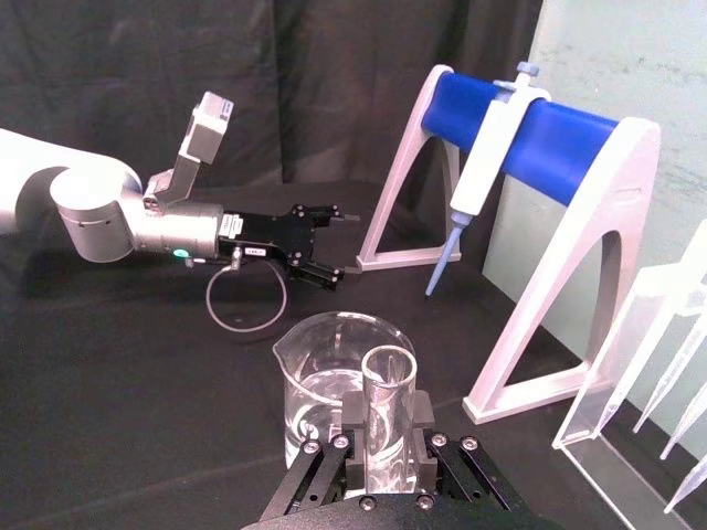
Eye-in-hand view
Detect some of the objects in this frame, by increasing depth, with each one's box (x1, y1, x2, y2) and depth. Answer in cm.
1. white pipette: [633, 311, 707, 433]; 28.7 cm
2. clear glass beaker: [273, 311, 414, 467]; 34.7 cm

